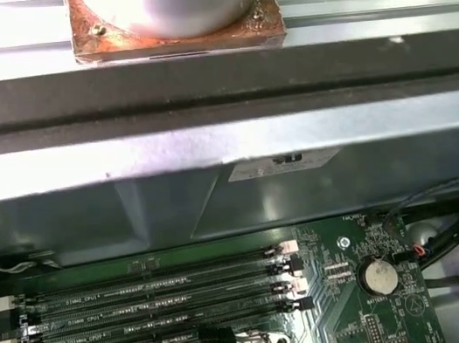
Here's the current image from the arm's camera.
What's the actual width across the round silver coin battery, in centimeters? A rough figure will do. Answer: 2 centimetres
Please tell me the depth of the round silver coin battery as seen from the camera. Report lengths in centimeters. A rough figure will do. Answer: 20 centimetres
